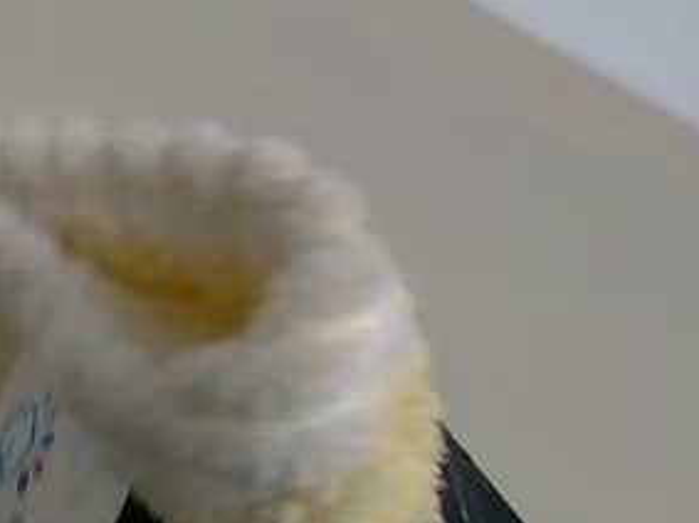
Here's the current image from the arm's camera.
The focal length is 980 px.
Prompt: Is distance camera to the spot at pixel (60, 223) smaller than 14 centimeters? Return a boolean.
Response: true

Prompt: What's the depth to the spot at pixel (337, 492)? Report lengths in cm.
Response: approx. 6.2 centimeters

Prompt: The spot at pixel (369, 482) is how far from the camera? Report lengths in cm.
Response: approx. 6.4 centimeters

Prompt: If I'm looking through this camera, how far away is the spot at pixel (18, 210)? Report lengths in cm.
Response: approx. 7.5 centimeters

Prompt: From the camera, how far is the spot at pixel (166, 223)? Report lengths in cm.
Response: approx. 7.0 centimeters

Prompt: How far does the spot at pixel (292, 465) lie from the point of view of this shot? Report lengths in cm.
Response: approx. 6.1 centimeters

